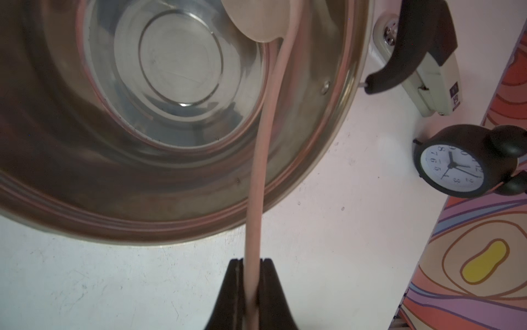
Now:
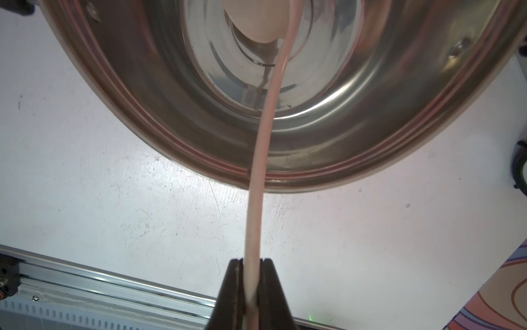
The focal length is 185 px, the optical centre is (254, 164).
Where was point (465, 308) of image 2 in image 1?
[412, 283]
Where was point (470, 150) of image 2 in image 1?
[379, 153]
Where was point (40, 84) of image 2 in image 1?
out of view
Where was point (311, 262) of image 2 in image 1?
hidden
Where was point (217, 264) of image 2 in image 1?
[174, 307]
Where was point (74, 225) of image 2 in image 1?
out of view
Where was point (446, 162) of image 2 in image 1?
[364, 165]
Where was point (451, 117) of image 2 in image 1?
[321, 150]
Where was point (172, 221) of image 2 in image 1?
[115, 275]
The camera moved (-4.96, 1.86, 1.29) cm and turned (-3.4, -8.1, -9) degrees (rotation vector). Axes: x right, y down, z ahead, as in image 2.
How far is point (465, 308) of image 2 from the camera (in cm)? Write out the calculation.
Same point in image 1: (412, 283)
Lens distortion: small, but non-square pixels can throw off triangulation
Depth by eye ≈ 37.4 cm
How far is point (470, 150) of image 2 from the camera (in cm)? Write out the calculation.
Same point in image 1: (379, 153)
Lens distortion: small
Without the rotation = (379, 153) rotated by (3.4, 8.1, 9) degrees = (423, 164)
Shift in x = 423 - 470 = -47 px
Pixels from centre = 423 - 254 = 169 px
Depth = (focal length * move right - pixels from centre * move ahead) / shift = (185 * (-4.96) - 169 * 1.29) / (-47) = (-917.6 - 218.01) / (-47) = -1135.61 / (-47) = 24.2 cm
